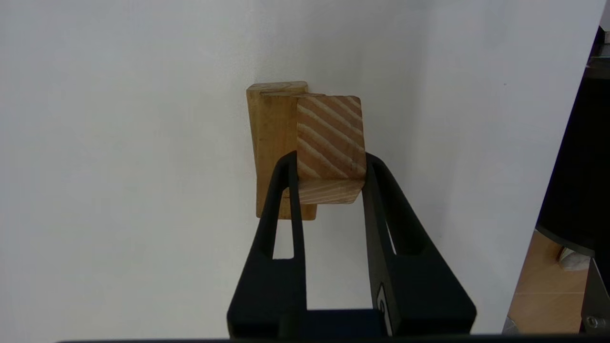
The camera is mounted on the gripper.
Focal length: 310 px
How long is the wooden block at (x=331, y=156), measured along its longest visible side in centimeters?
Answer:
I'd guess 4 cm.
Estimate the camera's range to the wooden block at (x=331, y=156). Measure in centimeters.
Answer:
Depth: 11 cm.
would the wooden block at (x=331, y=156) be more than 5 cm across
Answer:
nope
